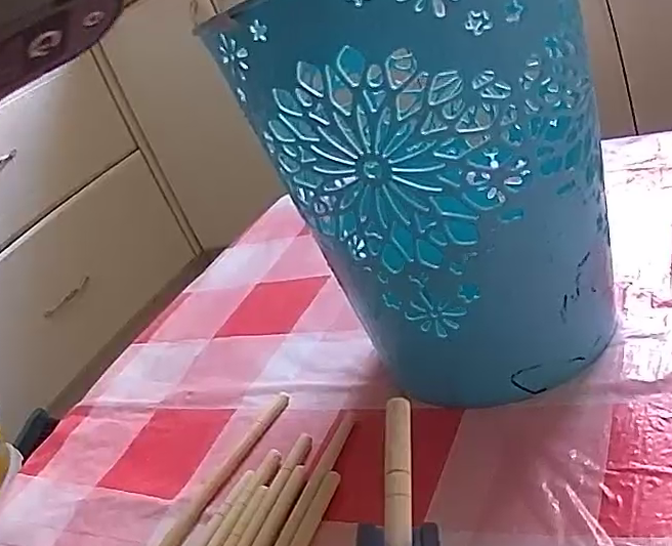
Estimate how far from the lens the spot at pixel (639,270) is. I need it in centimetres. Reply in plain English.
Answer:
Estimated at 26.0 cm.
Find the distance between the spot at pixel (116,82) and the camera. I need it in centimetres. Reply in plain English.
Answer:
It's 146.5 cm away.
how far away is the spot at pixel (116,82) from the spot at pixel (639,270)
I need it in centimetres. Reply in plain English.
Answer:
They're about 146.7 cm apart.
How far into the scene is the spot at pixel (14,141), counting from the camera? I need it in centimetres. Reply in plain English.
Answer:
That's 125.1 cm.
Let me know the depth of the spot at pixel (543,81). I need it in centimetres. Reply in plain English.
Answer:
I'd estimate 17.1 cm.
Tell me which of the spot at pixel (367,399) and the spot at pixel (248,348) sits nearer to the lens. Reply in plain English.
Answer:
The spot at pixel (367,399) is in front.
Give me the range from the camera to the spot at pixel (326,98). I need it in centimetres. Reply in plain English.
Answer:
Its depth is about 17.3 cm.
